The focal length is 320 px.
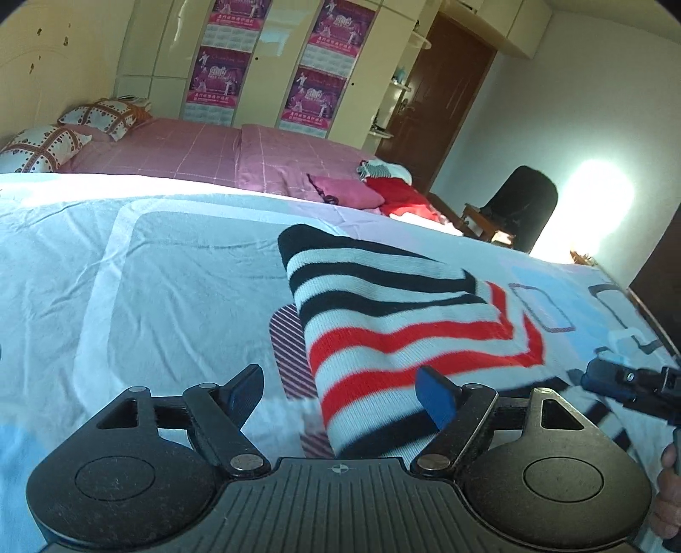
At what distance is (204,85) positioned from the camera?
174.4 centimetres

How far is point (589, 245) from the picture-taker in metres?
1.910

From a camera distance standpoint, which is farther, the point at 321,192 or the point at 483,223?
the point at 483,223

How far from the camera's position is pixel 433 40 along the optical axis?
226.2cm

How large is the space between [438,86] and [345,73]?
1219 millimetres

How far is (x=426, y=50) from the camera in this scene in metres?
2.337

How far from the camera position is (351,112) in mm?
2244

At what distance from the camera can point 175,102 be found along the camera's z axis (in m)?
1.749

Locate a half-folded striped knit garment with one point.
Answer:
[408, 323]

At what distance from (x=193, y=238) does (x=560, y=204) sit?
9.121 feet

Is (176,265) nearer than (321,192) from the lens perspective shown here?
Yes

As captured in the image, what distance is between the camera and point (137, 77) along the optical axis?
149.2cm

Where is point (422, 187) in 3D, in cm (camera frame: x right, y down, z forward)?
(89.7, -123.2, 347.2)

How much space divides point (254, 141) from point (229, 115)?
937 millimetres

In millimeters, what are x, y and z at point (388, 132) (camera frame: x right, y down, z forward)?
(424, -1542, 2764)

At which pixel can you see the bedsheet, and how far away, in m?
[170, 277], 0.222 m

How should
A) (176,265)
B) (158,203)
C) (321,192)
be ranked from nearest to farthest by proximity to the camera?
(176,265) < (158,203) < (321,192)

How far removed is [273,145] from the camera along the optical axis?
4.531ft

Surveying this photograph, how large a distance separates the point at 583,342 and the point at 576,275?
14.63 inches
